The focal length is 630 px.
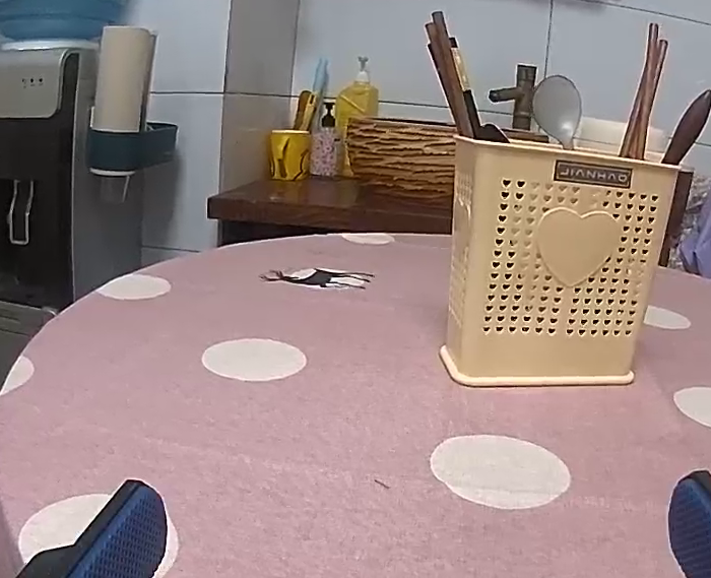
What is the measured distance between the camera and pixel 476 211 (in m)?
0.364

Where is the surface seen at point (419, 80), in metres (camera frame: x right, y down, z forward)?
(0.144, -0.486, 1.395)

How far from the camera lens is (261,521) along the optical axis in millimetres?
253

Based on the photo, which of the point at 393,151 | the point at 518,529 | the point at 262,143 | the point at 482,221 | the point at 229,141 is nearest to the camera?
the point at 518,529

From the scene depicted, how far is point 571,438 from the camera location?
33.3 cm

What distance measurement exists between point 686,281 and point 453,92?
47.7cm

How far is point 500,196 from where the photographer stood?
358mm

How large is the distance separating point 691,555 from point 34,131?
0.992 m

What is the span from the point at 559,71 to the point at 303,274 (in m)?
1.002

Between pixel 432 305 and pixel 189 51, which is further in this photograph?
pixel 189 51

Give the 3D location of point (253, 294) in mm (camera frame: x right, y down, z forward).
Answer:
(-92, 4, 557)

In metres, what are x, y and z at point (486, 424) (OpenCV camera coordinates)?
(0.074, 0.078, 0.347)

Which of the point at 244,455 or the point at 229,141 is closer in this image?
the point at 244,455

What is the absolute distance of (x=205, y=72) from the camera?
1076mm

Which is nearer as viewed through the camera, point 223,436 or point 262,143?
point 223,436

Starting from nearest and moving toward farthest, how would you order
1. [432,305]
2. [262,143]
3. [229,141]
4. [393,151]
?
[432,305], [393,151], [229,141], [262,143]

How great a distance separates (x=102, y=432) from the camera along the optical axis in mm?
311

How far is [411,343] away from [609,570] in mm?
258

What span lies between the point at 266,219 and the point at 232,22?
37.6cm

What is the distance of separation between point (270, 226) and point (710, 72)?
108.0 cm

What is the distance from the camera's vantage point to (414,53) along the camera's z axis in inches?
54.29

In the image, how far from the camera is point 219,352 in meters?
0.426

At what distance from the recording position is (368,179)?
3.647 feet
